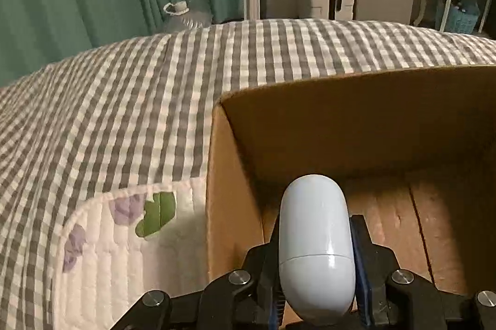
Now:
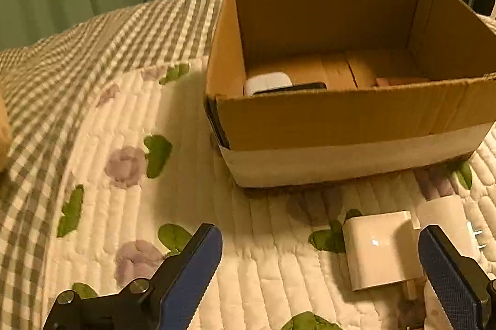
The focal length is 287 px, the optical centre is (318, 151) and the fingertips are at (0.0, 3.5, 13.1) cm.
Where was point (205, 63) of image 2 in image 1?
[198, 198]
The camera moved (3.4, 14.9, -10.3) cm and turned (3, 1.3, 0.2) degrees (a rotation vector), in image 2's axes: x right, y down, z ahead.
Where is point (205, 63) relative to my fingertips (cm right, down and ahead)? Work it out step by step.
Same point in image 1: (198, 198)
Lens distortion: too large to triangulate
Estimated depth ≈ 30.8 cm
Right of the camera ≈ -13.3 cm
Down from the camera ≈ -10.4 cm
From the fingertips = (right, down, depth) - fingertips = (-13.3, -10.4, 30.8) - (0.0, 3.5, 13.1) = (-13.3, -13.9, 17.7) cm
If I closed now, would that point be between the fingertips? no
